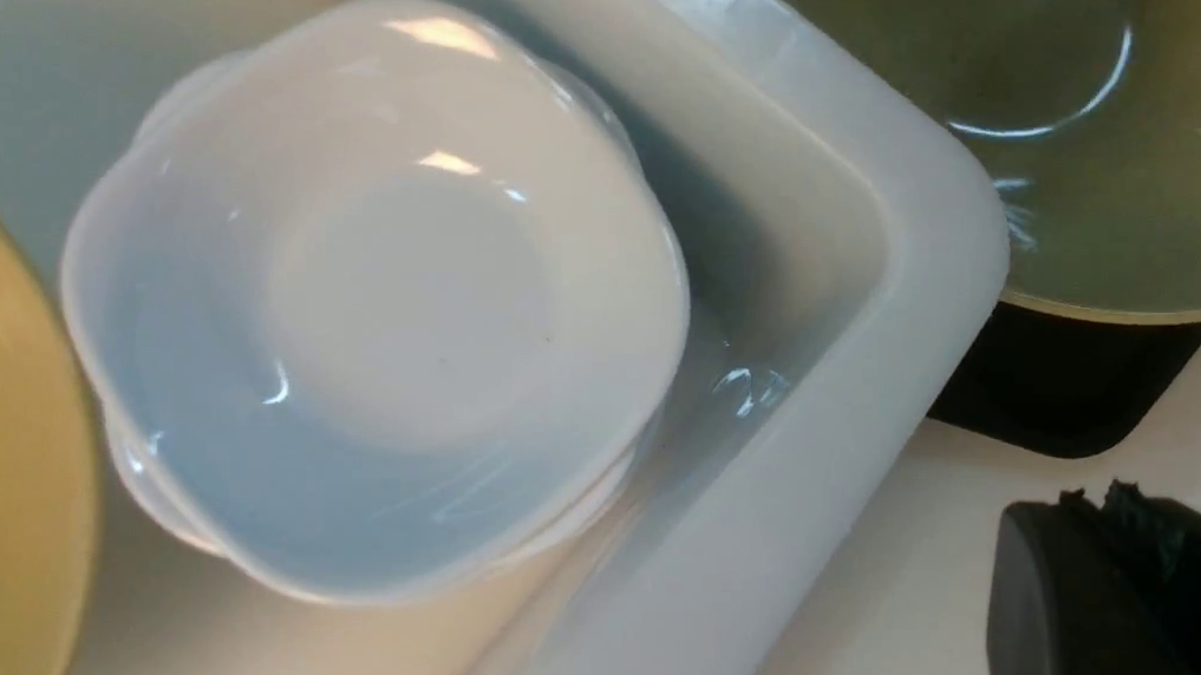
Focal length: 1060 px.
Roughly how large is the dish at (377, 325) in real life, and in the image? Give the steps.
Real size ~ 12.8 cm
Edge pixels: (157, 494), (588, 106)
Apparent size = sqrt((588 - 157)**2 + (494 - 106)**2) = 580 px
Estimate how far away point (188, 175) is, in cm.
24.8
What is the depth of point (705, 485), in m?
0.192
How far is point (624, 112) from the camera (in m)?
0.261
